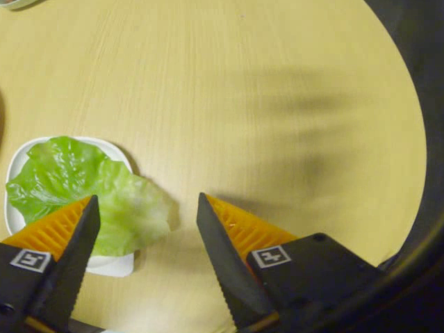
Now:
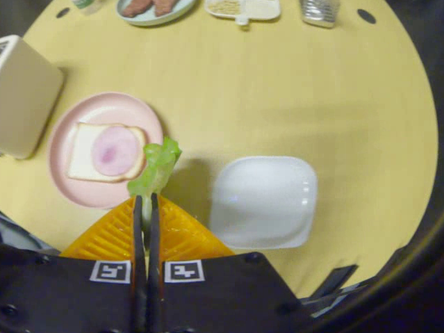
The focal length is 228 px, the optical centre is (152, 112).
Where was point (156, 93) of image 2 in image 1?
[3, 72]
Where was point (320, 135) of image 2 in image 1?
[190, 99]
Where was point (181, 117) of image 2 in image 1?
[16, 94]
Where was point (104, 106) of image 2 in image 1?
out of view
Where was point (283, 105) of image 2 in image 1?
[134, 63]
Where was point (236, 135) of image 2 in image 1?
[65, 109]
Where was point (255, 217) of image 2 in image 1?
hidden
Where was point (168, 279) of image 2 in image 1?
on the gripper
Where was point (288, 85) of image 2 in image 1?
[145, 40]
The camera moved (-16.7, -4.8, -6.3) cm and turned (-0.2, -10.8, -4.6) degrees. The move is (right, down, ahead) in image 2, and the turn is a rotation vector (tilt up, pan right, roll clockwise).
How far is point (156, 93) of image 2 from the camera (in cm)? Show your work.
Same point in image 1: (3, 72)
Lens distortion: too large to triangulate
Estimated depth: about 38.6 cm
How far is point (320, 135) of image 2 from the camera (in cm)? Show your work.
Same point in image 1: (190, 99)
Lens distortion: too large to triangulate
Estimated depth: about 26.2 cm
